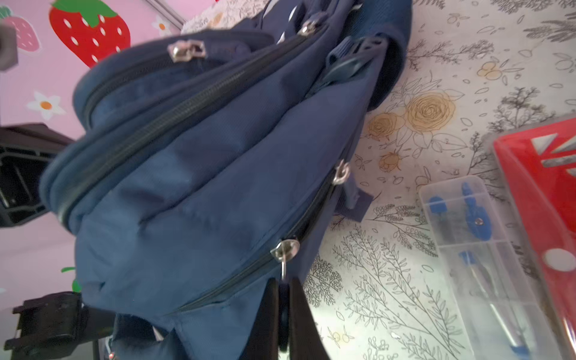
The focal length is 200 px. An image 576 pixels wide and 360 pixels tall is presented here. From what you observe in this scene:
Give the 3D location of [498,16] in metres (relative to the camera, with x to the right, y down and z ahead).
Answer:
(0.192, -0.134, 0.181)

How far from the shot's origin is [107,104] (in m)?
0.098

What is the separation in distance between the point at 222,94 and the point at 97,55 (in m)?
0.749

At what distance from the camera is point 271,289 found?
84 mm

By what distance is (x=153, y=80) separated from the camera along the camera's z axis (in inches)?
4.07

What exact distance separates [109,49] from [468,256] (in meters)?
0.887

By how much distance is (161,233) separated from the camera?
0.262ft

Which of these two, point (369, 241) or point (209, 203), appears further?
point (369, 241)

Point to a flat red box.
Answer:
(542, 187)

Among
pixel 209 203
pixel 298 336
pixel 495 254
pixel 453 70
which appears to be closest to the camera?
pixel 298 336

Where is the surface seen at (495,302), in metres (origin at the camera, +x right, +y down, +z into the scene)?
(0.146, 0.083, 0.139)

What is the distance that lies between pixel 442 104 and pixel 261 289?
217mm

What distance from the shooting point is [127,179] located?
0.086 m

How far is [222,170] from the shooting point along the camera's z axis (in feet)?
0.304

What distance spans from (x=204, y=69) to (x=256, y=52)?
0.032m

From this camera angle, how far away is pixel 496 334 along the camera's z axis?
0.449ft

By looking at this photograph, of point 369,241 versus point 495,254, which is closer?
point 495,254

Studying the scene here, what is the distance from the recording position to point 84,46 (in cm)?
55.4
